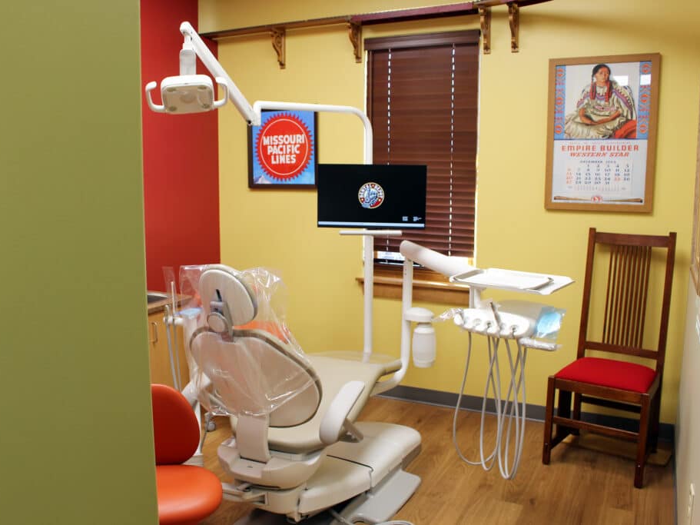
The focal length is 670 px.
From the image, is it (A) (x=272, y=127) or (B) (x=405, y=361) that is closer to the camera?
(B) (x=405, y=361)

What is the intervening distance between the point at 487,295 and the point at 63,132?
3.23 metres

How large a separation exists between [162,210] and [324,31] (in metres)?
1.49

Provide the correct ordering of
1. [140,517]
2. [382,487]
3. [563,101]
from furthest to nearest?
[563,101] > [382,487] > [140,517]

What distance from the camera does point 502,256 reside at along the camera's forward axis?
382 cm

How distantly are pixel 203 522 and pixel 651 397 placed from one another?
6.70 ft

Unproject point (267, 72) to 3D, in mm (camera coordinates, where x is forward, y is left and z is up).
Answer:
(4347, 533, 1230)

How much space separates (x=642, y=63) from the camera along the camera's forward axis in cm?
339

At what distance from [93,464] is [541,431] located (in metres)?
3.16

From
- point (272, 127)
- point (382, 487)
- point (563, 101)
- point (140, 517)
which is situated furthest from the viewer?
point (272, 127)

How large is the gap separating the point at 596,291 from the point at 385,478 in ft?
5.00

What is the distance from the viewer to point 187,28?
240cm

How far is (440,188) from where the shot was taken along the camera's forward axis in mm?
3962

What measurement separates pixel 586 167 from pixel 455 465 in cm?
168

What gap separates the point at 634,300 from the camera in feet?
11.3

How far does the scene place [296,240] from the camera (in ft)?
14.5

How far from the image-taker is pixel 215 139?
179 inches

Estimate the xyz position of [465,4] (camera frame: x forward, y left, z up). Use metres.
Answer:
(3.64, -0.62, 1.39)

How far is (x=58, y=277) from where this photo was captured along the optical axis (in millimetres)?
880

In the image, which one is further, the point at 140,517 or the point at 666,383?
the point at 666,383

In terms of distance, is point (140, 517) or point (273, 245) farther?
point (273, 245)

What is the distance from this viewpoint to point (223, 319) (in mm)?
2168

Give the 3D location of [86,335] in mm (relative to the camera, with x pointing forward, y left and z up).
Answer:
(929, 368, -102)
